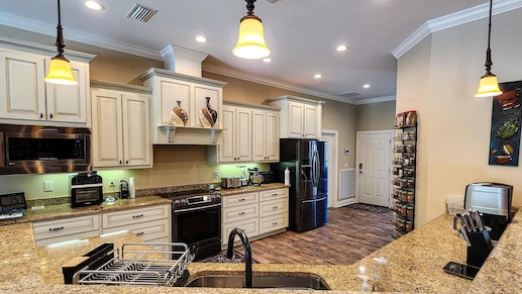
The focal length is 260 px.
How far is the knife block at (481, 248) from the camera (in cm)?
134.7
